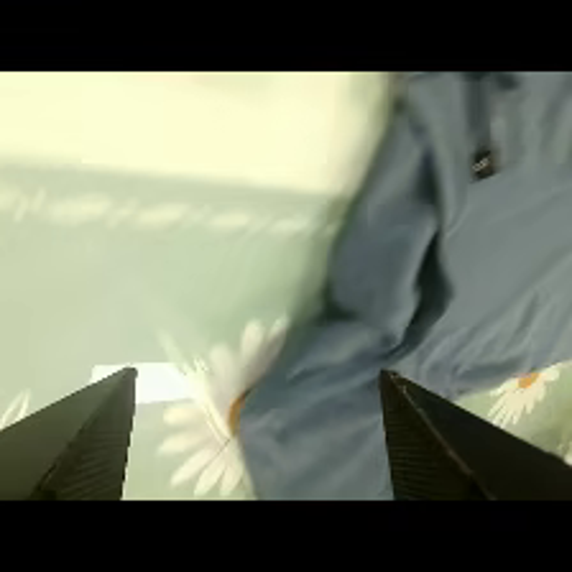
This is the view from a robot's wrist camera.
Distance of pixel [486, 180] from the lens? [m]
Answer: 0.382 m.
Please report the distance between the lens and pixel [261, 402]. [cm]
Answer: 33.6 cm.
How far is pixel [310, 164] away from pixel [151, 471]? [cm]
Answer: 17.4 cm.
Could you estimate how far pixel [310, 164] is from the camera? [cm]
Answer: 29.2 cm.
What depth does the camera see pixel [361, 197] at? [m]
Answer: 0.323 m.
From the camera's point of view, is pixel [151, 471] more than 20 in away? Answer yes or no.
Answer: No.
